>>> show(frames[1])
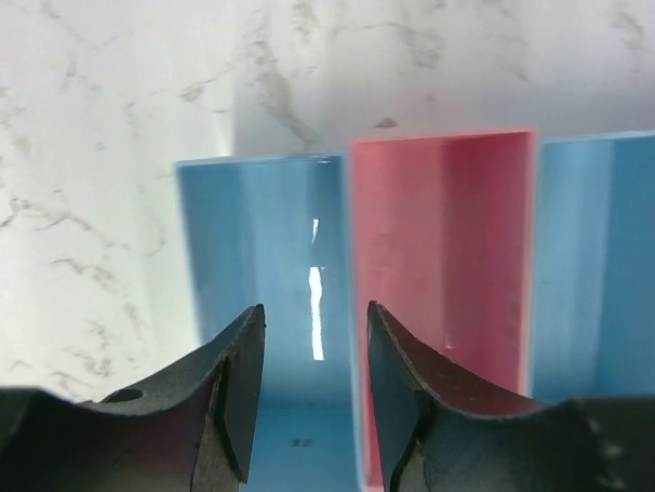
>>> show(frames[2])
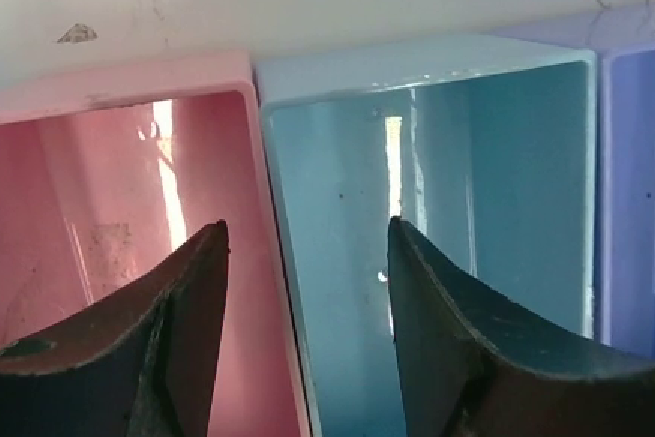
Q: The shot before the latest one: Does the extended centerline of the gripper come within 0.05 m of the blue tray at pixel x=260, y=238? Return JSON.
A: {"value": false}
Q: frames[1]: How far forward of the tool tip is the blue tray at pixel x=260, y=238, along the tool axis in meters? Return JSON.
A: {"value_m": 0.093}
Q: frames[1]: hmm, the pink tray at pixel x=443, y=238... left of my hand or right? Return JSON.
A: {"value": "right"}
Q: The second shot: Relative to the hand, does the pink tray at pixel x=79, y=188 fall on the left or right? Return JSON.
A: {"value": "left"}
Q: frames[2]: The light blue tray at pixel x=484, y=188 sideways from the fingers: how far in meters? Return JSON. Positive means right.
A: {"right_m": 0.061}
